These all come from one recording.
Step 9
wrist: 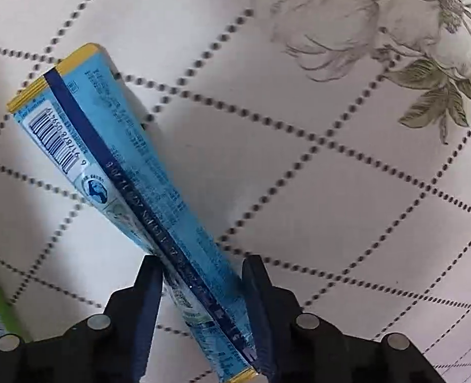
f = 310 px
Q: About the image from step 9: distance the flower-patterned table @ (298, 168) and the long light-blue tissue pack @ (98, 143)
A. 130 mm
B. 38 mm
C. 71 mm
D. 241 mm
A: C. 71 mm
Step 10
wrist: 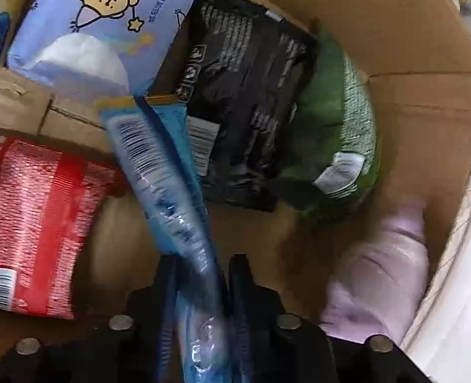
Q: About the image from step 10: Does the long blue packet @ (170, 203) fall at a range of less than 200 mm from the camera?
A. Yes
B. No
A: A. Yes
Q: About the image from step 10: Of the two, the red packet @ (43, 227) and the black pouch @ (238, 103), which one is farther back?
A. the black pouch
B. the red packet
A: A. the black pouch
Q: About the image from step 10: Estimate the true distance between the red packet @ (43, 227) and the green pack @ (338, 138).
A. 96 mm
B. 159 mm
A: B. 159 mm
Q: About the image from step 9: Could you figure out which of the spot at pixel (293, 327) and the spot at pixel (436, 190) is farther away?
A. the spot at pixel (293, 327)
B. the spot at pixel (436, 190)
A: B. the spot at pixel (436, 190)
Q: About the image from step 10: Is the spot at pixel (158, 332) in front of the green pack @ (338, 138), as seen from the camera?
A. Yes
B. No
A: A. Yes
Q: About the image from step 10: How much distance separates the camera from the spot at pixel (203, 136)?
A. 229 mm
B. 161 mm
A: B. 161 mm
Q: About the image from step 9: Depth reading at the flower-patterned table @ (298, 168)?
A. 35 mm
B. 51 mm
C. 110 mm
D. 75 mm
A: C. 110 mm
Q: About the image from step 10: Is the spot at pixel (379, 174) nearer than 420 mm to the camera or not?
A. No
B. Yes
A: B. Yes
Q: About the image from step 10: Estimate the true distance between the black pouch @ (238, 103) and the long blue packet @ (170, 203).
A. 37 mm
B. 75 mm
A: B. 75 mm
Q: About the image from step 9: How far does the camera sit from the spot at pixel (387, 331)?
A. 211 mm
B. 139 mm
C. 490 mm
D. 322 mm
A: B. 139 mm
